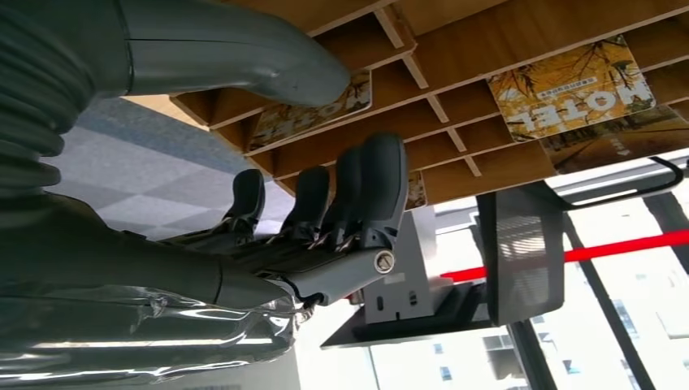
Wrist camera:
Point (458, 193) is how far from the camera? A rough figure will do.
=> Maybe 25 centimetres.
